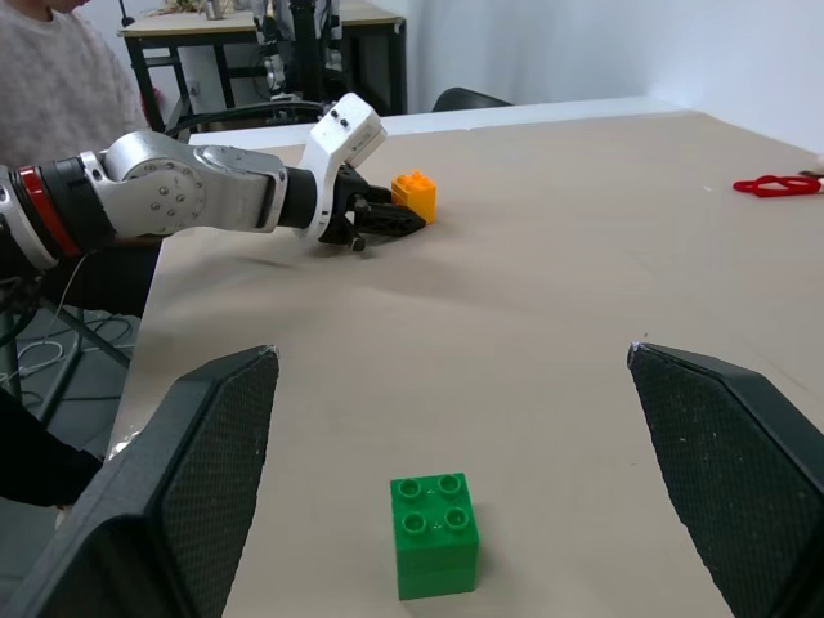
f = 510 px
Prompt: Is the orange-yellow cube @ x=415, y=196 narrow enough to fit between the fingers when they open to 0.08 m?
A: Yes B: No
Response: A

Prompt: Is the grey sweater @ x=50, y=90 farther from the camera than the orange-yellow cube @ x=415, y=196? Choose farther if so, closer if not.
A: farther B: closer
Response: A

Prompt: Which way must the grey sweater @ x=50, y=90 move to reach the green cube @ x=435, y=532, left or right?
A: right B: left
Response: A

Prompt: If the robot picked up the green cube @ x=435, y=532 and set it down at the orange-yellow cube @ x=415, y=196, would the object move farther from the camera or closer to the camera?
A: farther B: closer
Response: A

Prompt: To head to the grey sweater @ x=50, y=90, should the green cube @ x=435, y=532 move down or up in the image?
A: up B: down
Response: A

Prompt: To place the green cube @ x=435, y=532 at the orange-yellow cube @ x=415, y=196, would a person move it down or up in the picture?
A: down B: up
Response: B

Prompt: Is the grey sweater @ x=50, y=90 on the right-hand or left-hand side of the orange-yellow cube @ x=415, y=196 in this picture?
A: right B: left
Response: B

